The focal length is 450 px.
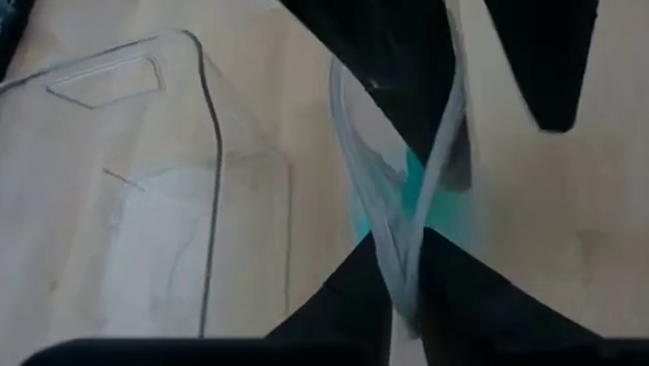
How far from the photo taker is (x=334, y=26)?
0.12m

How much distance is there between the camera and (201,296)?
28.5 cm

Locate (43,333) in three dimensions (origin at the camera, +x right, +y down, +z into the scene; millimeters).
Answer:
(-195, 105, 328)

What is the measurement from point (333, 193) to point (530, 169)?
0.11m

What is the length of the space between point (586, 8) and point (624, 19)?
165mm

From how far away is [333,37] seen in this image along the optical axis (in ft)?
0.40

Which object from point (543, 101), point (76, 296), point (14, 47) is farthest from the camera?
point (14, 47)

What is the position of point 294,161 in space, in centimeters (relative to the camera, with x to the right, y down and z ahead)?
(-1.9, -1.4, 29.6)

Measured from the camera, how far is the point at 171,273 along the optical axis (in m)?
0.30

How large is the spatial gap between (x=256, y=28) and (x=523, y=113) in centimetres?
22.4

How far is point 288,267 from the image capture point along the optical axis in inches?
10.55

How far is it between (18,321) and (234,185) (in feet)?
0.63

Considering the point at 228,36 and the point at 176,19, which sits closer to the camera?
the point at 228,36

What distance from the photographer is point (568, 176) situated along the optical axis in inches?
8.65

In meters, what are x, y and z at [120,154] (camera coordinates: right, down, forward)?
(-0.163, -0.023, 0.370)

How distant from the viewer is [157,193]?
13.23 inches

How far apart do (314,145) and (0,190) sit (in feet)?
1.01

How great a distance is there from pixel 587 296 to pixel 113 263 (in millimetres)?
299

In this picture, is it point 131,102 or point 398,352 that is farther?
point 131,102

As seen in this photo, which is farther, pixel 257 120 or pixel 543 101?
pixel 257 120

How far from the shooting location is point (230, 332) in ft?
0.88

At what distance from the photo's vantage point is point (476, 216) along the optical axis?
23.2cm

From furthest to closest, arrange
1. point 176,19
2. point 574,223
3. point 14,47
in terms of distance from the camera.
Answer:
point 14,47 → point 176,19 → point 574,223
